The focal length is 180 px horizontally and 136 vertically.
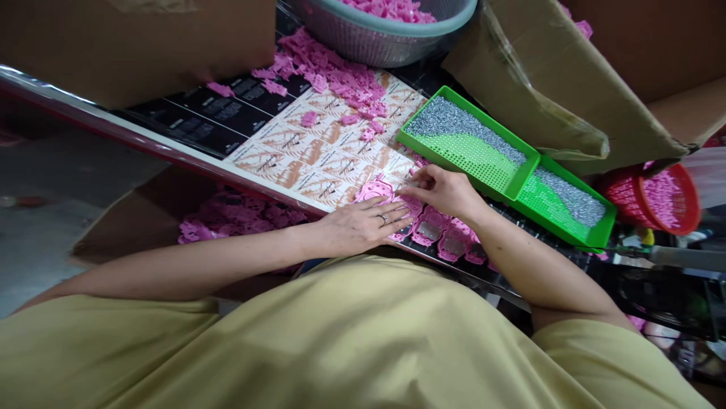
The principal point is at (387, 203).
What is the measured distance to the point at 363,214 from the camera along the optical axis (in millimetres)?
224

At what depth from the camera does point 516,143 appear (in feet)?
1.114

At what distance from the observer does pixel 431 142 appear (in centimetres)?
30.5

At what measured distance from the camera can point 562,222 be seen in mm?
373

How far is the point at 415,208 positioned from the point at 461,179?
0.292 feet

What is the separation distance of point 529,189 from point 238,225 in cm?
80.1

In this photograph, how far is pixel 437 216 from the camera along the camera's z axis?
29.8 centimetres

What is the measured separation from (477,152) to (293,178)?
1.028 ft

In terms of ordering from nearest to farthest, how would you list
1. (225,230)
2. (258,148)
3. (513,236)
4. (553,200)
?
(513,236)
(258,148)
(553,200)
(225,230)

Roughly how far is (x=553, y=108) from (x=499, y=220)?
0.876ft

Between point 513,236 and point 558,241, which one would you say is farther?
point 558,241

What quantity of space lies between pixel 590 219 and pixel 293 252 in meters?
0.578

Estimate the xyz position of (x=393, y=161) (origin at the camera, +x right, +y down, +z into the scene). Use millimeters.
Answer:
(10, -90, 290)

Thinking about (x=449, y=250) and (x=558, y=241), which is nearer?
(x=449, y=250)

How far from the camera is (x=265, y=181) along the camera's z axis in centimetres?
23.6

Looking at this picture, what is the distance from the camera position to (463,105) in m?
0.311

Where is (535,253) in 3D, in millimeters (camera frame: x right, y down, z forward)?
(169, 75, 206)

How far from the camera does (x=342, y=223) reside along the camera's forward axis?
0.212 metres

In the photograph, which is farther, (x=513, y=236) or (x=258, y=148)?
(x=258, y=148)

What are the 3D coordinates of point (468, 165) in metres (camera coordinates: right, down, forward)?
(0.145, -0.088, 0.319)

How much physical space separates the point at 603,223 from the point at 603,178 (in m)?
0.142

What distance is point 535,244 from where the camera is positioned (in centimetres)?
21.1

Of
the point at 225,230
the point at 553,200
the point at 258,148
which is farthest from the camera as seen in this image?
the point at 225,230
